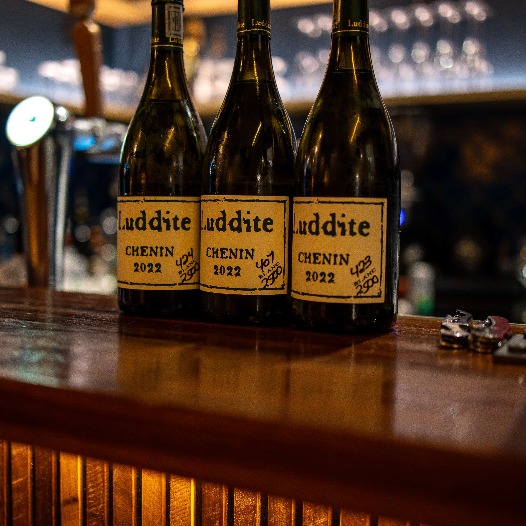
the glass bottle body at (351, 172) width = 79 millimetres.
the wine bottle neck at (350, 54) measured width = 29 millimetres.
